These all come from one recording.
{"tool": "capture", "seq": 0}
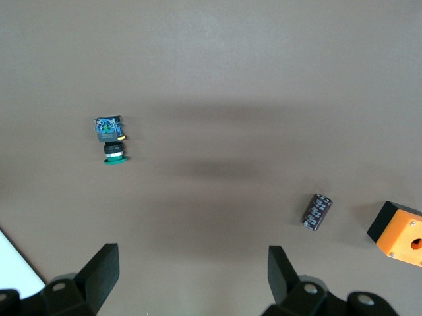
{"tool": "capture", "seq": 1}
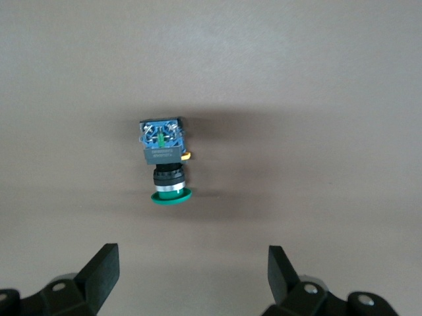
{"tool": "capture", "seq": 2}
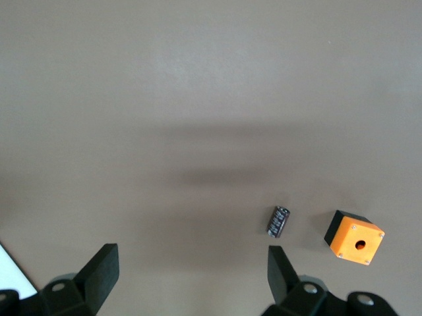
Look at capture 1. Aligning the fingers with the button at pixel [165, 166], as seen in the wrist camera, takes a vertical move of 4.4 cm up.
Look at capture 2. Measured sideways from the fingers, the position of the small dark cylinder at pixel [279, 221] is 15.3 cm to the right.
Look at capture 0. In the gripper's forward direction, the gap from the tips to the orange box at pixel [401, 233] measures 23.9 cm.
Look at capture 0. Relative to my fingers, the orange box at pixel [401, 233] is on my right.
